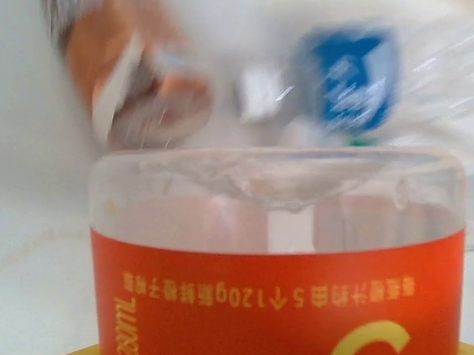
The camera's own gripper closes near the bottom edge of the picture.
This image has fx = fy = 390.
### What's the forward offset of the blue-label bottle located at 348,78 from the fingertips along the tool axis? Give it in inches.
6.1 inches forward.

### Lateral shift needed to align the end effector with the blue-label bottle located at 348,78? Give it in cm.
Looks like 3.8 centimetres to the right.

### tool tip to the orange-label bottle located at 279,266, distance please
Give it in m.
The fingertips are 0.051 metres from the orange-label bottle located at 279,266.

